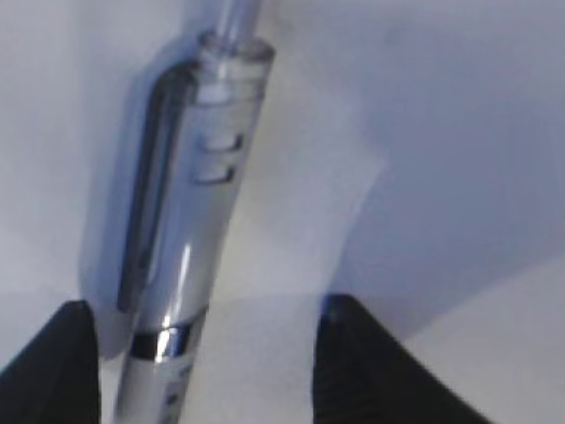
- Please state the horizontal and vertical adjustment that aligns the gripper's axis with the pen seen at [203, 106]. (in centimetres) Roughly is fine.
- Right 0 cm and up 4 cm.
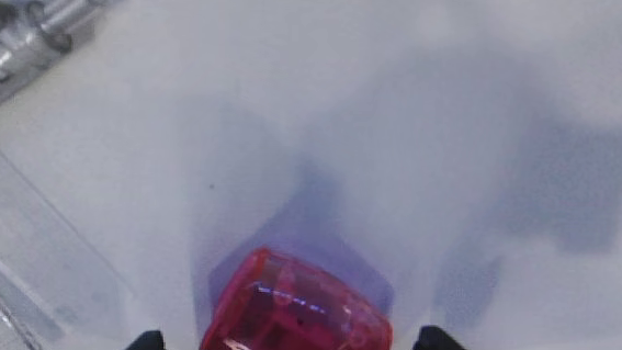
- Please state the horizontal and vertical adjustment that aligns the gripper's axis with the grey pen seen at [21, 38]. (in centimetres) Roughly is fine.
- Left 5 cm and up 6 cm.
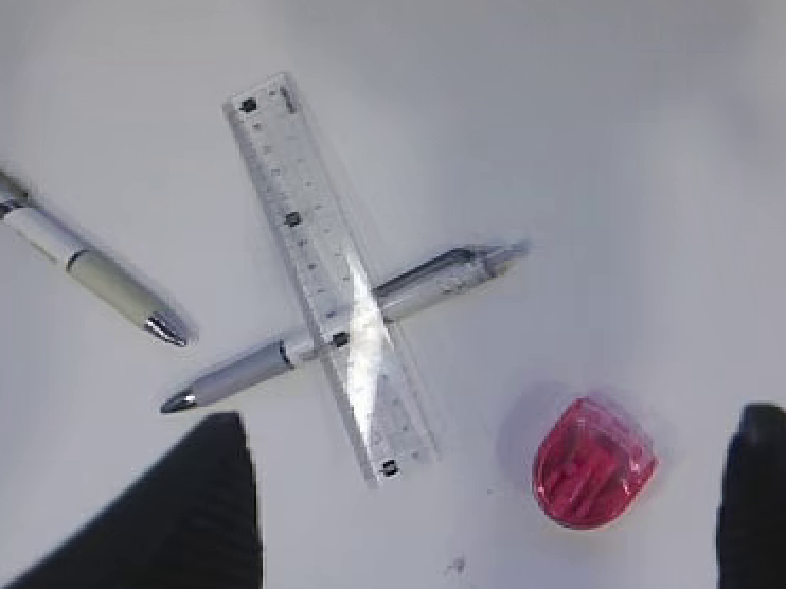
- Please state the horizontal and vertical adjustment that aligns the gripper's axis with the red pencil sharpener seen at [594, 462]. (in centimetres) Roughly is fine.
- Right 4 cm and down 15 cm.
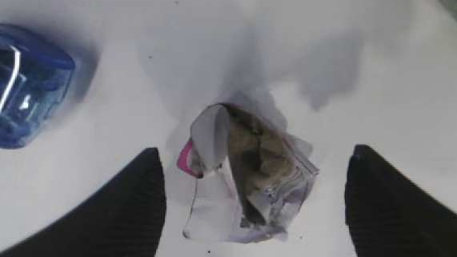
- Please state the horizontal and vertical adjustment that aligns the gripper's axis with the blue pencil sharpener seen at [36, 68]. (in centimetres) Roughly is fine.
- Left 7 cm and up 2 cm.
